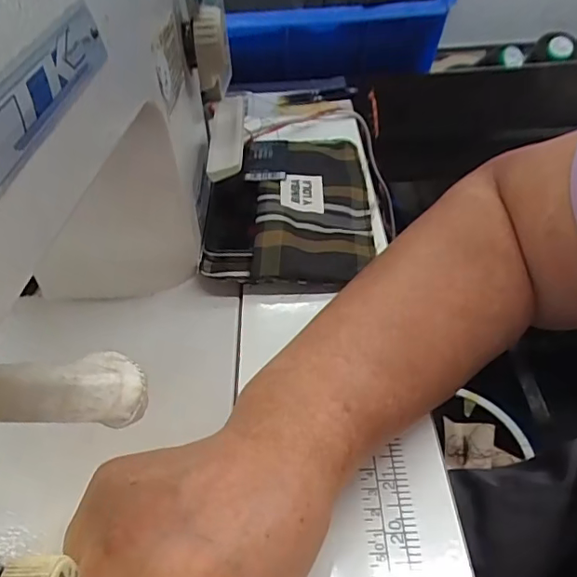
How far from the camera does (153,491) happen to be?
0.621 feet

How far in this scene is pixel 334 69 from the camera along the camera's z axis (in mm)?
593

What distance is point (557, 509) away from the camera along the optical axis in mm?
391

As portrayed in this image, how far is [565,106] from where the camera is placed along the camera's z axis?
0.846 m

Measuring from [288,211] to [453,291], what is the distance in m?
0.159

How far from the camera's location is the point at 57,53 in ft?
0.556

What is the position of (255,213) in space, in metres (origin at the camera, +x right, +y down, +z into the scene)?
(-0.025, -0.056, 0.390)

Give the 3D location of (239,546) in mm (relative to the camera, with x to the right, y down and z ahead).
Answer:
(-16, 87, 174)

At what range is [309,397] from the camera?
0.728ft

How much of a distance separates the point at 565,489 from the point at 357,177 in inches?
11.79

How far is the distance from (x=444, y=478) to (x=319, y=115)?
1.295 ft

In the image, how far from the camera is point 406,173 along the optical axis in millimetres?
1381

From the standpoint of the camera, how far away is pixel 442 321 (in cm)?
26.0

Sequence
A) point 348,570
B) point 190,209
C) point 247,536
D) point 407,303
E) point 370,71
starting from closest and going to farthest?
point 247,536 → point 348,570 → point 407,303 → point 190,209 → point 370,71

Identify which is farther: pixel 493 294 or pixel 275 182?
pixel 275 182

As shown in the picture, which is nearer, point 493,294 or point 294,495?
point 294,495

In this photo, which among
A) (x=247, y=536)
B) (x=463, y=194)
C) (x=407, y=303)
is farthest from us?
(x=463, y=194)

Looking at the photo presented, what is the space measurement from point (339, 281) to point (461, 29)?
50.1 cm

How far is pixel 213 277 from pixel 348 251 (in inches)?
3.81

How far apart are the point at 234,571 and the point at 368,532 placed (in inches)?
3.56

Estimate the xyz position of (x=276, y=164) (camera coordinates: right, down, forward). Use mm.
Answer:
(-10, -107, 446)

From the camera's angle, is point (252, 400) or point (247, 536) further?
point (252, 400)

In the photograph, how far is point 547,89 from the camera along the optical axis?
2.590ft
